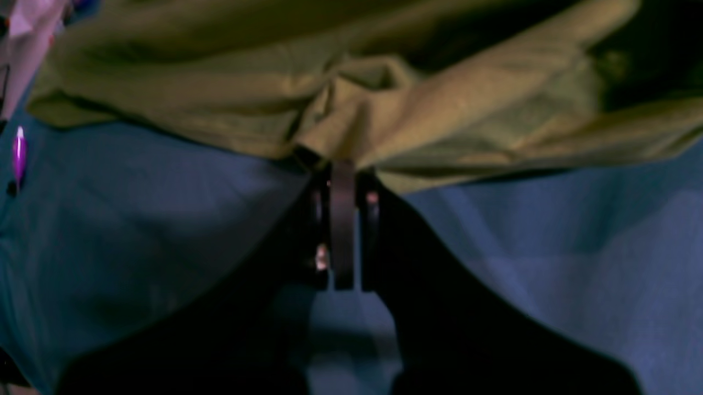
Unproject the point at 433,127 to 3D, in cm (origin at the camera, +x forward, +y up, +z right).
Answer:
(11.3, 2.7, 3.0)

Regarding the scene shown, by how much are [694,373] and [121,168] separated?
0.355 m

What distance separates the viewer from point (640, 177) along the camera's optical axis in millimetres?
121

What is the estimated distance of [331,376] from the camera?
14.8 cm

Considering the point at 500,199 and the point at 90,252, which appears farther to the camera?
the point at 90,252

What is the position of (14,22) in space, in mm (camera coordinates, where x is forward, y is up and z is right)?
(370, 222, -430)

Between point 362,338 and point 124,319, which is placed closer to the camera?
point 362,338

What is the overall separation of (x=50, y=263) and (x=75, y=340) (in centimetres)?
7.8

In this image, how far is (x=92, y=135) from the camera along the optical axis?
10.57 inches

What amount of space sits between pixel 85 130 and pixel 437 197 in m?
0.319

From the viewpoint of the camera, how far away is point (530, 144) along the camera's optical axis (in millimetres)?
123

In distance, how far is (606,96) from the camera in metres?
0.121

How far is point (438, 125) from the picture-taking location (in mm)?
113

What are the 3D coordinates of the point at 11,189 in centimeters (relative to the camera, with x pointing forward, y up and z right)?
(29.7, 0.8, -34.4)

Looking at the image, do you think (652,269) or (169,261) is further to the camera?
(169,261)

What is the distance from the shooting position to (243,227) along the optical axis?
0.631 feet

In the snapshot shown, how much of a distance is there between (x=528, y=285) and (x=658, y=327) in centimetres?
4.5

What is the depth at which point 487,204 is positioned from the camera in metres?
0.140

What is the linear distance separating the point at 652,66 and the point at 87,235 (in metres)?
0.372

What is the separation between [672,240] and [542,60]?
3.37 inches

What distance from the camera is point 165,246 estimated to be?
0.214 m
